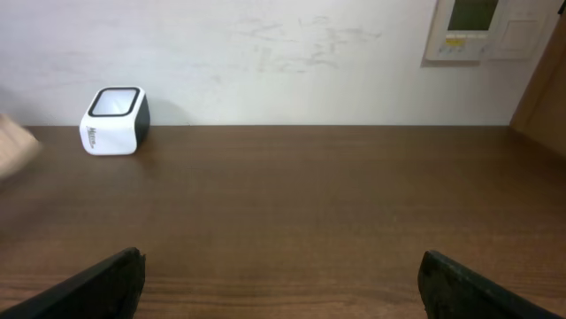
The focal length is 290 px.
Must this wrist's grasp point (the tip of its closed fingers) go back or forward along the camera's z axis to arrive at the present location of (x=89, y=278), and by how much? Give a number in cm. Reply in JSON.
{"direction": "back", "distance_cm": 2.5}

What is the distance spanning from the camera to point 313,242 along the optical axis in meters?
0.335

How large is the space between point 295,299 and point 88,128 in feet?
1.422

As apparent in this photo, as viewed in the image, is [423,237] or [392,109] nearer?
[423,237]

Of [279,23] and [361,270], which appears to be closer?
[361,270]

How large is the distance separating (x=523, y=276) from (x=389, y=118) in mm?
418

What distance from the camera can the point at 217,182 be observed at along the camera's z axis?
441 millimetres

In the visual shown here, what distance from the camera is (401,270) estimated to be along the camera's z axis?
0.302m

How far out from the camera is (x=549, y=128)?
58.7 centimetres

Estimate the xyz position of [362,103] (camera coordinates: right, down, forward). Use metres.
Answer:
(0.181, -0.122, 0.635)

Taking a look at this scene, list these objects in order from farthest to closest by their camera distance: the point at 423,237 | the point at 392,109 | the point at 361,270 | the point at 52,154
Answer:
the point at 392,109
the point at 52,154
the point at 423,237
the point at 361,270

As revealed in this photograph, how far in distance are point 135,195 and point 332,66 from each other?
0.437 m

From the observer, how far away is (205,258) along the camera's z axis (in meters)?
0.310

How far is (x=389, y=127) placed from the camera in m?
0.650

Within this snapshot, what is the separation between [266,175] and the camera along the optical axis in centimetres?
46.0

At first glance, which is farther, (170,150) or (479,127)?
(479,127)

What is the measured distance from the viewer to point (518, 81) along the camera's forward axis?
2.066 ft

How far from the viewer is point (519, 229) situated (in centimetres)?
36.3

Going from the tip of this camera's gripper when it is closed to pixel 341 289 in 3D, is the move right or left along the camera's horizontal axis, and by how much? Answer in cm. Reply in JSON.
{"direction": "right", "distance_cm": 6.1}

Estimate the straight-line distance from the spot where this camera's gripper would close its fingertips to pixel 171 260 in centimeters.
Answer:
25.4

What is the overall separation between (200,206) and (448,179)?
390mm

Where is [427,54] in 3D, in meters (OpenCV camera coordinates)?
(0.304, -0.214, 0.589)

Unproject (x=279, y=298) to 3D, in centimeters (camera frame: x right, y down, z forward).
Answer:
(0.0, 13.2, 27.1)

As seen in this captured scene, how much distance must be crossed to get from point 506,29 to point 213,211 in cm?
66.4

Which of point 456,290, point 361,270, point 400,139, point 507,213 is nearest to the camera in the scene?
point 456,290

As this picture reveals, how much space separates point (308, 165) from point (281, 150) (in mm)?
69

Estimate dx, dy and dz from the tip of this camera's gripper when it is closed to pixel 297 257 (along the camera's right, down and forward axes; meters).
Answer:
(0.019, 0.074, 0.220)
